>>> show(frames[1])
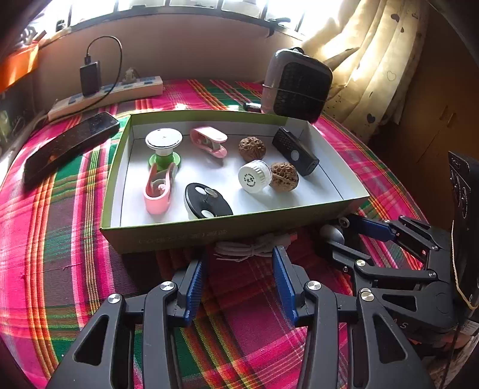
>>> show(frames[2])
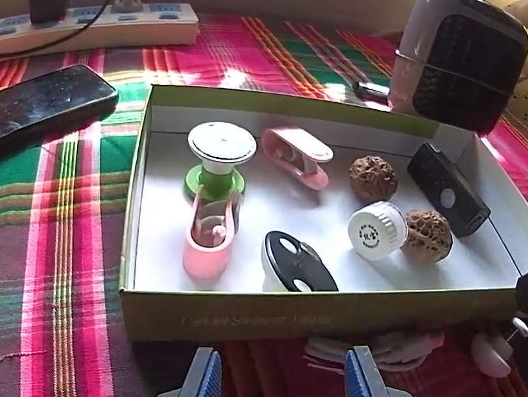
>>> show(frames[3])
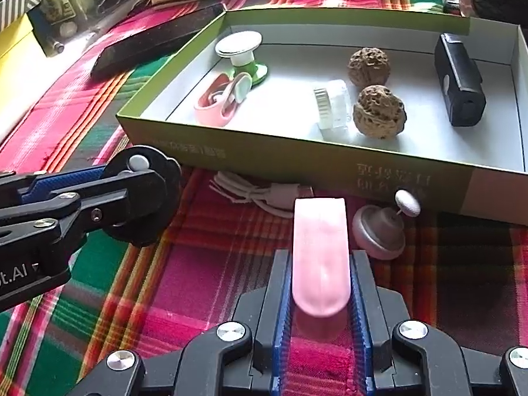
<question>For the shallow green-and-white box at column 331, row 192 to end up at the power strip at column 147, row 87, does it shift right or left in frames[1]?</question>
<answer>Left</answer>
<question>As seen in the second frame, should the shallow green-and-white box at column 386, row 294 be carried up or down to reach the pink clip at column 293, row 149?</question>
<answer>Up</answer>
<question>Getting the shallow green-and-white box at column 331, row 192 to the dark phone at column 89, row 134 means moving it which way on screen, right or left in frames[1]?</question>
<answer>Left</answer>
